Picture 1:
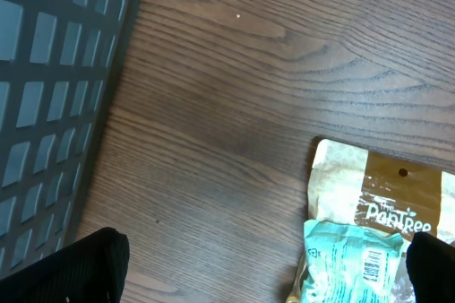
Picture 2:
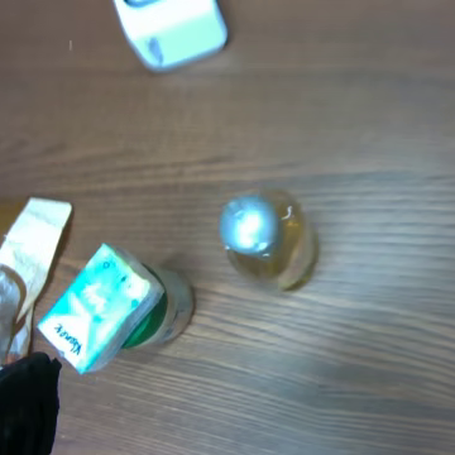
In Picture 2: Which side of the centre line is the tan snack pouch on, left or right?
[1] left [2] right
1
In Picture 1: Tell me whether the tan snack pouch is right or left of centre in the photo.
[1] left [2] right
2
